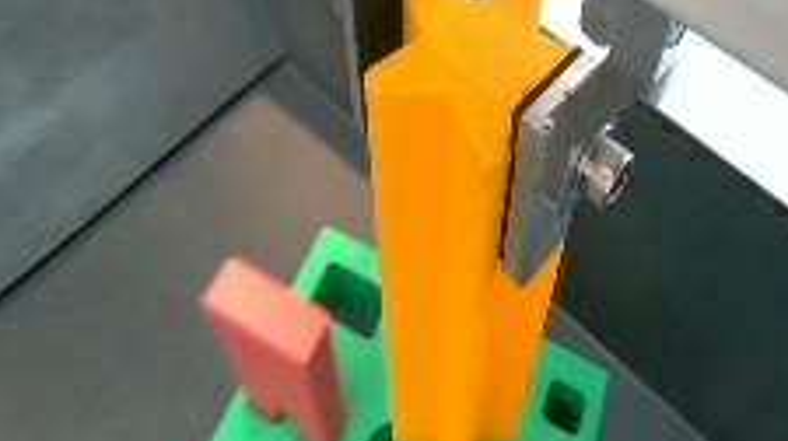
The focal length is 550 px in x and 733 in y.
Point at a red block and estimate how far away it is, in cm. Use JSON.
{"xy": [271, 355], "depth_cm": 28.1}
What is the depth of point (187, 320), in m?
0.447
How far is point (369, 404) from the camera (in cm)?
37.2
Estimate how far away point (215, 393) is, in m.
0.421
